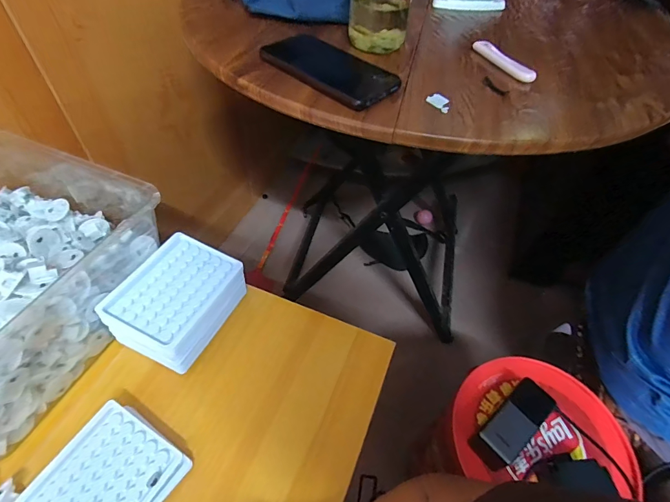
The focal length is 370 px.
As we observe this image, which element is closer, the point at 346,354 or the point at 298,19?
the point at 346,354

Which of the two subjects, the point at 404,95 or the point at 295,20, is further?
the point at 295,20

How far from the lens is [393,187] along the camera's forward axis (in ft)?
2.236

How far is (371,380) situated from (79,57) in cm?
65.1

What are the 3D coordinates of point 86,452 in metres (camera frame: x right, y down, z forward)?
(-0.236, 0.193, 0.356)

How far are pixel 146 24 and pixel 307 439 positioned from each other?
741 mm

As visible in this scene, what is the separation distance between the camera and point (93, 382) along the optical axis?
0.419 metres

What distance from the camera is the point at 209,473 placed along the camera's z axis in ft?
1.215

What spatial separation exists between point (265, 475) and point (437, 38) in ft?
1.877

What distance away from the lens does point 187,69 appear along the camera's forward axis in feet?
2.599

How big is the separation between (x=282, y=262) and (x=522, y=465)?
802mm

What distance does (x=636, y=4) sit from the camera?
0.619 metres

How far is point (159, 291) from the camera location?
0.420 meters

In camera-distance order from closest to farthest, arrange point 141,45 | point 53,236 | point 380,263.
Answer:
point 53,236, point 141,45, point 380,263

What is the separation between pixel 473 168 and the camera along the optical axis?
4.108 ft

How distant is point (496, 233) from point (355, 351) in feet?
3.434

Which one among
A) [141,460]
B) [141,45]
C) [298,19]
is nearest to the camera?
[141,460]

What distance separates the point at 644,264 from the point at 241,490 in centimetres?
66.4

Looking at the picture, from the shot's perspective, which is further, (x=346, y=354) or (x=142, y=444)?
(x=346, y=354)

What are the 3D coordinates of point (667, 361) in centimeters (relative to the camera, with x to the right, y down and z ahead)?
(45.8, 15.3, 51.5)

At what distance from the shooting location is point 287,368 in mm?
446

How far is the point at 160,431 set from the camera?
1.278 feet

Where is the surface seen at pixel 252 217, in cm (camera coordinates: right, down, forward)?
(-29.0, -11.9, 131.0)
